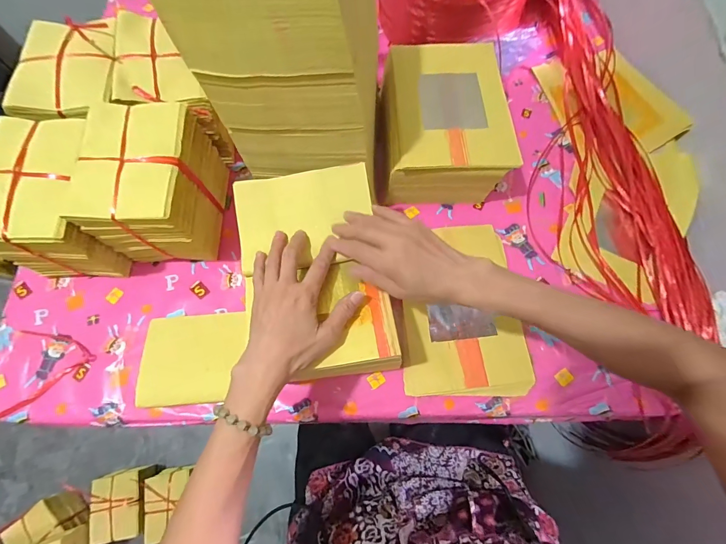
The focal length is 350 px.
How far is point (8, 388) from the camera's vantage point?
0.457m

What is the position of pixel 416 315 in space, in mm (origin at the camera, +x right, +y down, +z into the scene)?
(71, 58, 463)

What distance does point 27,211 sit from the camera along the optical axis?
385 millimetres

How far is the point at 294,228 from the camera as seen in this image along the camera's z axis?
41.3 centimetres

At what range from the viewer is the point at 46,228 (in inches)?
14.97

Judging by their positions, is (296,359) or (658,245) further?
(658,245)

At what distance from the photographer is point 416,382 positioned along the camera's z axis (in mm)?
451

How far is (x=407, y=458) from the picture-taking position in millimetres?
589

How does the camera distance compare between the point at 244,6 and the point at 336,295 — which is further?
the point at 336,295

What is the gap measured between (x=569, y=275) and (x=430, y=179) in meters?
0.248

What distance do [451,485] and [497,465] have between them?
0.300 ft

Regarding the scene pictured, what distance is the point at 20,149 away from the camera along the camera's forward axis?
1.351 ft

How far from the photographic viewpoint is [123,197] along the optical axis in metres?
0.387

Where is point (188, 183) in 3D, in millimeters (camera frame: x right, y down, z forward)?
(-215, -109, 427)

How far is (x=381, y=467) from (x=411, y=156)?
19.75 inches

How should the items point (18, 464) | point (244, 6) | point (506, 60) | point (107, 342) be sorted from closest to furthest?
1. point (244, 6)
2. point (107, 342)
3. point (506, 60)
4. point (18, 464)

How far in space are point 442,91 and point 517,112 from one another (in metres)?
0.195

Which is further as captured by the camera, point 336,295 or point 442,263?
point 336,295

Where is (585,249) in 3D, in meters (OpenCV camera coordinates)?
(0.330, -0.033, 0.511)

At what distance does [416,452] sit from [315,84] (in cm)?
56.8

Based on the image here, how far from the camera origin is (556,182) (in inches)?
22.13

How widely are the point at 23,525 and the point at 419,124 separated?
1.382 m

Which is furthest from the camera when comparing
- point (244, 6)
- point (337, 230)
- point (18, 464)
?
point (18, 464)
